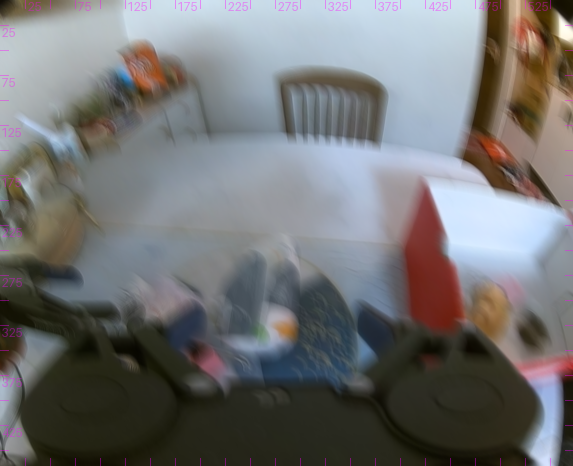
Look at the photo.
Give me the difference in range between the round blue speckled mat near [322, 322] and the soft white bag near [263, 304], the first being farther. about 3.9 cm
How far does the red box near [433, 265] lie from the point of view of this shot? about 21.1 cm
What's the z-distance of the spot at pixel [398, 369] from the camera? about 6.2 cm
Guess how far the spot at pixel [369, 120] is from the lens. about 95.0 cm
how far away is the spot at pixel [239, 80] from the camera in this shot about 97.6 cm
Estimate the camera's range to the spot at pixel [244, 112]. about 109.1 cm
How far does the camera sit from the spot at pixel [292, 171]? about 45.2 cm
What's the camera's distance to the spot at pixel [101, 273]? about 33.6 cm
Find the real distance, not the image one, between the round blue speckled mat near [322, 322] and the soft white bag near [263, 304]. about 7.7 cm
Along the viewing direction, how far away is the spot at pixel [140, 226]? about 39.6 cm
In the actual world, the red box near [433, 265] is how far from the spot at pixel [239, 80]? about 109.3 cm
